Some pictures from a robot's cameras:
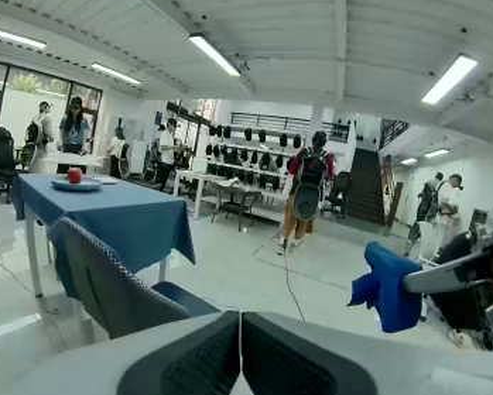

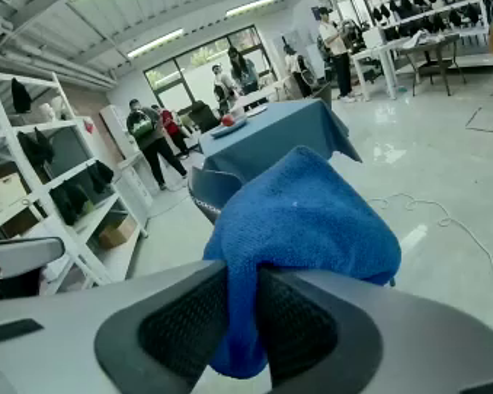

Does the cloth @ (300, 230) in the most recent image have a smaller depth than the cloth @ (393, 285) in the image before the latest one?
yes
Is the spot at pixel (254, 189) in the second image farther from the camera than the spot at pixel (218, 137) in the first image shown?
no
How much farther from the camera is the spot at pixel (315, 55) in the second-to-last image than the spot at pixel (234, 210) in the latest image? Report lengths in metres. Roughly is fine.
2.8
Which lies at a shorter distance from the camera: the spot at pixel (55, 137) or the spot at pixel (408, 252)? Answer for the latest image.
spot at pixel (408, 252)
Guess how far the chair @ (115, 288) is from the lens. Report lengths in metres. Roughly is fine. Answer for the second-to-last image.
0.4
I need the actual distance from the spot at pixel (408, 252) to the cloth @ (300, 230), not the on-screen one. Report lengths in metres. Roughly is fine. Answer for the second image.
1.2
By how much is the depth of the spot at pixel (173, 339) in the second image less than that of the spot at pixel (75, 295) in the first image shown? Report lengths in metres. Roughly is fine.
0.5
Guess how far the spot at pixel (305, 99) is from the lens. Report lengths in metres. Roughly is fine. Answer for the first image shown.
4.4
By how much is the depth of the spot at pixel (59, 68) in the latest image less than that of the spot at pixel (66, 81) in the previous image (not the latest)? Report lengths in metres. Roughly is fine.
1.6
